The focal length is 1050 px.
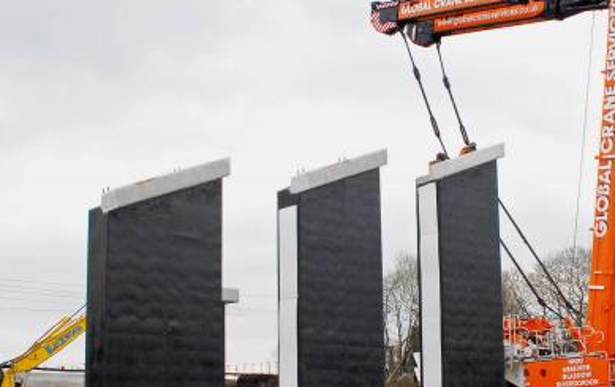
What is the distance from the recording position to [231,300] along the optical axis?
22223 millimetres

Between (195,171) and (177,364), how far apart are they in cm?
363

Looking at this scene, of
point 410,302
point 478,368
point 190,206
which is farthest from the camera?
point 410,302

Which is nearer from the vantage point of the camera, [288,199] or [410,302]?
[288,199]

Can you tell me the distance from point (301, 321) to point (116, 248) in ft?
14.2

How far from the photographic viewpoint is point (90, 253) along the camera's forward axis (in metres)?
19.1

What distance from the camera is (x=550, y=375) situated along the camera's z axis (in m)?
25.7

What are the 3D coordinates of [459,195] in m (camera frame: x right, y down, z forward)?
(3.46, 0.04, 23.81)

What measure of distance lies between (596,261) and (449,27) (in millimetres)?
7218

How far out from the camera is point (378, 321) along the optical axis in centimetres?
2217

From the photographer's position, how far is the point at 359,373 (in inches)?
859

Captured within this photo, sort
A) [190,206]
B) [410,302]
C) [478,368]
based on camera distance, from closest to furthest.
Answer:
[190,206], [478,368], [410,302]

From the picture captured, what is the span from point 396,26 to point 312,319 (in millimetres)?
9988

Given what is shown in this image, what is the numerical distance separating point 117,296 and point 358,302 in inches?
223

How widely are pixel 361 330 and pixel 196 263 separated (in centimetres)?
421

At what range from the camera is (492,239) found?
24.3 metres

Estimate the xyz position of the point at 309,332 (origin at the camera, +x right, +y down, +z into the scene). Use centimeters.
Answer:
(3, 281, 2108)

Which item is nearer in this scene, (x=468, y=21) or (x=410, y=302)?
(x=468, y=21)

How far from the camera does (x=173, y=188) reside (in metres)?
19.6

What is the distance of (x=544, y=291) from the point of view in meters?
69.9

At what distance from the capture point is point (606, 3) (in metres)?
25.1

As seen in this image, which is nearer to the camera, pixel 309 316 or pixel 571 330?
pixel 309 316

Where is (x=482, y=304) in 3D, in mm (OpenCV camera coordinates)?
(4023, 2537, 23793)
